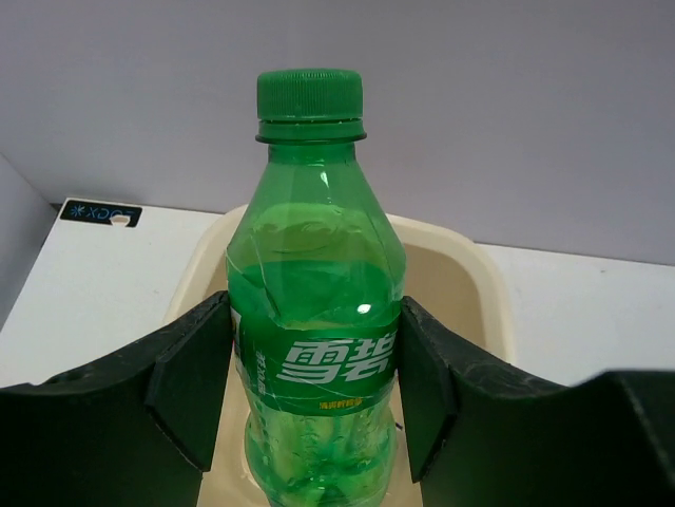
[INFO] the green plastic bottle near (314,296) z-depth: 11.8 centimeters
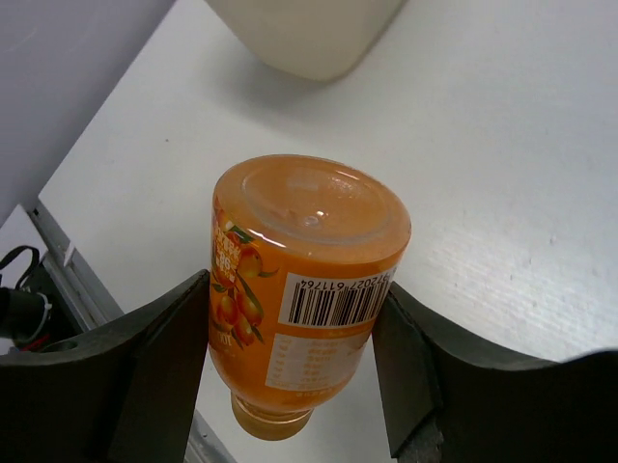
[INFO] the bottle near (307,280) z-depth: 9.8 centimeters
